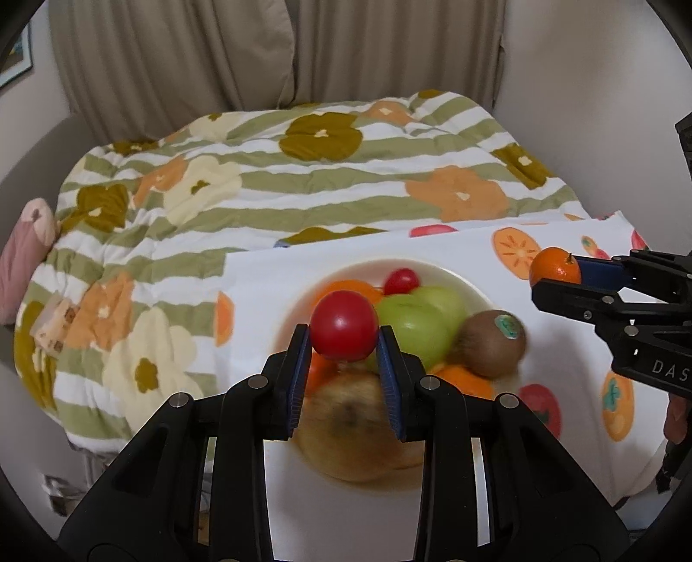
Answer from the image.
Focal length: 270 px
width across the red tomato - 3.0 centimetres
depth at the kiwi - 14.3 centimetres
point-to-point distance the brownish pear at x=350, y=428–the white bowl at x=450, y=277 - 15.5 centimetres
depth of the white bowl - 22.4 centimetres
